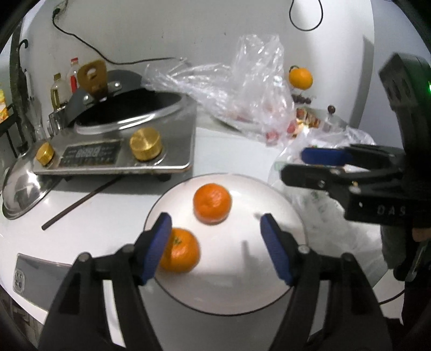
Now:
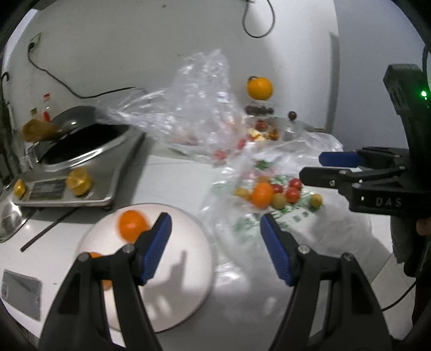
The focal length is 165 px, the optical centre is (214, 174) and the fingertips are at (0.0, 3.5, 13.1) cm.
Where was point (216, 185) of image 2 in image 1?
[277, 164]
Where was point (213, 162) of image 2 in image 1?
[267, 141]
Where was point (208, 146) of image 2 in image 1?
[263, 125]
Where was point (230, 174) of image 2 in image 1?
[289, 155]
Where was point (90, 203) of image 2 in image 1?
[161, 169]
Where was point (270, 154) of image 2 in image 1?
[319, 142]
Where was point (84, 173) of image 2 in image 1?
[156, 134]
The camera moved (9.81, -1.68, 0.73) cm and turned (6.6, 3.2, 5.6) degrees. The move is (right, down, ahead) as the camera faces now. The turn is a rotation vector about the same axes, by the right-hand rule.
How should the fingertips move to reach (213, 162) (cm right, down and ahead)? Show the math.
Same point in image 1: (267, 141)
Lens distortion: small
Corrected for the turn = (267, 141) rotated by (-6.6, -3.2, -5.6) degrees = (254, 156)
Disparity in x = 254 - 213 = 41 px
Pixels from centre = 254 - 214 = 40 px
Depth = (focal length * move right - pixels from centre * move ahead) / disparity = (165 * 9.81 - 40 * 0.73) / 41 = (1618.65 - 29.2) / 41 = 1589.45 / 41 = 38.8 cm
Right of the camera = (x - centre x) * depth / focal length = (213 - 214) * 38.8 / 165 = -0.2 cm
Down from the camera = (y - centre y) * depth / focal length = (162 - 174) * 38.8 / 165 = -2.8 cm
Offset = (right, down, depth) - fingertips = (-0.2, -2.8, 38.8) - (0.0, 3.5, 13.1) = (-0.2, -6.3, 25.7) cm
If I closed now, would that point be between the fingertips? no
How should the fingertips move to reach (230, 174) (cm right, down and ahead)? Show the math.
Same point in image 1: (289, 155)
Lens distortion: too large to triangulate
Depth by eye ~ 30.2 cm
Right of the camera = (x - centre x) * depth / focal length = (230 - 214) * 30.2 / 165 = 2.9 cm
Down from the camera = (y - centre y) * depth / focal length = (174 - 174) * 30.2 / 165 = 0.0 cm
Offset = (right, down, depth) - fingertips = (2.9, 0.0, 30.2) - (0.0, 3.5, 13.1) = (2.9, -3.5, 17.1) cm
If I closed now, would that point be between the fingertips? no
